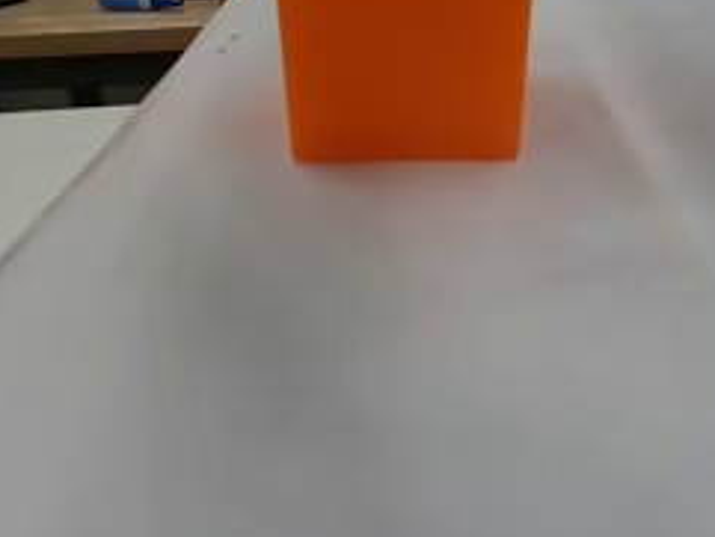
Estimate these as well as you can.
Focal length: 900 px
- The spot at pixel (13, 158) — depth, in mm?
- about 538 millimeters
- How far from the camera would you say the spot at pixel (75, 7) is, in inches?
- about 46 inches
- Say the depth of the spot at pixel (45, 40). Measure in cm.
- about 109 centimeters
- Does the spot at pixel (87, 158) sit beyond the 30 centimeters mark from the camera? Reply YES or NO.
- YES
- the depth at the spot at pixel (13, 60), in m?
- about 1.11 meters
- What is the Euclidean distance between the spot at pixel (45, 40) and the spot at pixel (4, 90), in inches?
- about 4 inches
